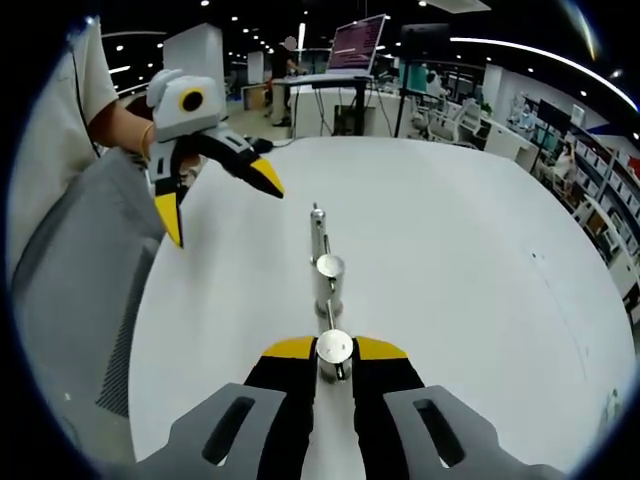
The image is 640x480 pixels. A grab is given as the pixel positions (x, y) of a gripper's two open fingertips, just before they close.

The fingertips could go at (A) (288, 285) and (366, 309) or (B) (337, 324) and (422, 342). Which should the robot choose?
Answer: A

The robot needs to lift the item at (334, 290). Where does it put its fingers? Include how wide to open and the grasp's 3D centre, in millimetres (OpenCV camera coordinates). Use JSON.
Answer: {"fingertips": [[301, 285], [352, 305]], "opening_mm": 43, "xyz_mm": [-3, 39, 159]}

